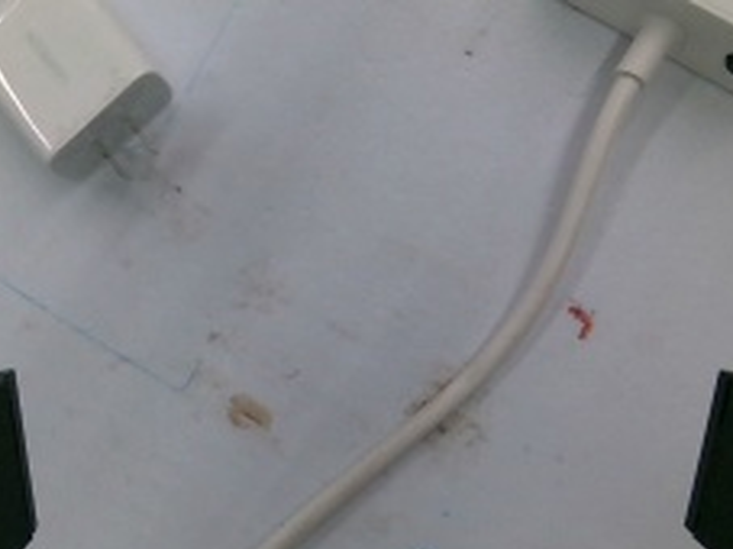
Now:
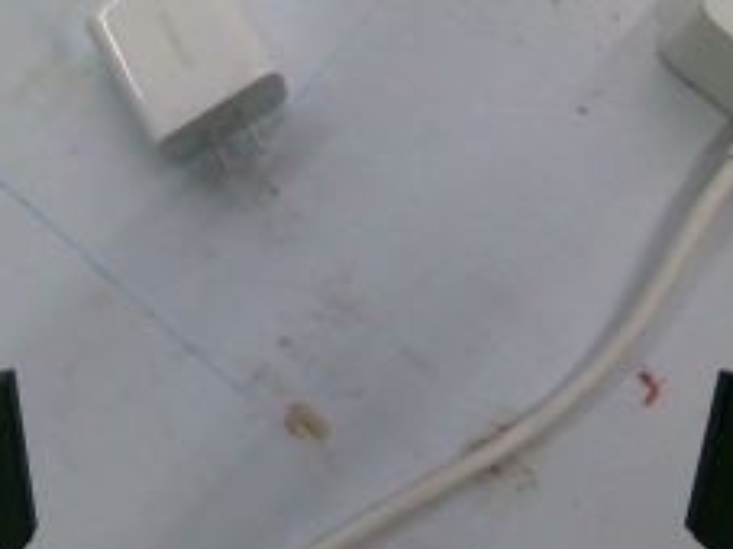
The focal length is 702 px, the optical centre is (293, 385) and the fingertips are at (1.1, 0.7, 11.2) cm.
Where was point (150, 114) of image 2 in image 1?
[37, 135]
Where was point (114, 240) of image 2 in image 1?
[33, 265]
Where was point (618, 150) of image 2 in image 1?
[511, 86]
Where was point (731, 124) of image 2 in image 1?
[620, 39]
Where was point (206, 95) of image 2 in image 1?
[86, 106]
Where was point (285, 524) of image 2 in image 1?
[245, 515]
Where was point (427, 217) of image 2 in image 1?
[333, 188]
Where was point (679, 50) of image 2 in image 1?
out of view
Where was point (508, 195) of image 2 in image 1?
[409, 152]
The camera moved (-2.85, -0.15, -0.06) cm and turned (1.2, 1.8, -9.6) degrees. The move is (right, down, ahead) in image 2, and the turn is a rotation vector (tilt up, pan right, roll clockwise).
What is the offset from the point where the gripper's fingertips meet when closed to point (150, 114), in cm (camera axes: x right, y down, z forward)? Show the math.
Match in image 1: (37, 135)
Lens distortion: small
With the camera's turn undone = (37, 135) rotated by (-1.2, -1.8, 9.6) degrees = (58, 108)
Disparity in x = 58 - 150 = -92 px
Pixels from centre = 58 - 293 = -235 px
Depth = (focal length × move right - pixels from centre × move ahead) / disparity = (702 × (-2.85) - (-235) × (-0.06)) / (-92) = (-2000.7 - 14.1) / (-92) = -2014.8 / (-92) = 21.9 cm
Right of the camera = (x - centre x) × depth / focal length = (150 - 293) × 21.9 / 702 = -4.5 cm
Down from the camera = (y - centre y) × depth / focal length = (114 - 385) × 21.9 / 702 = -8.5 cm
Offset = (right, down, depth) - fingertips = (-4.5, -8.5, 21.9) - (1.1, 0.7, 11.2) = (-5.6, -9.2, 10.7) cm
If I closed now, would that point be between the fingertips? no
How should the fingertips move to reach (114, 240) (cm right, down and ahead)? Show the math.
Match in image 1: (33, 265)
Lens distortion: small
With the camera's turn undone = (33, 265) rotated by (-1.2, -1.8, 9.6) degrees = (32, 235)
Disparity in x = 32 - 114 = -82 px
Pixels from centre = 32 - 293 = -261 px
Depth = (focal length × move right - pixels from centre × move ahead) / disparity = (702 × (-2.85) - (-261) × (-0.06)) / (-82) = (-2000.7 - 15.66) / (-82) = -2016.36 / (-82) = 24.6 cm
Right of the camera = (x - centre x) × depth / focal length = (114 - 293) × 24.6 / 702 = -6.3 cm
Down from the camera = (y - centre y) × depth / focal length = (240 - 385) × 24.6 / 702 = -5.1 cm
Offset = (right, down, depth) - fingertips = (-6.3, -5.1, 24.6) - (1.1, 0.7, 11.2) = (-7.4, -5.8, 13.4) cm
If I closed now, would that point be between the fingertips? no
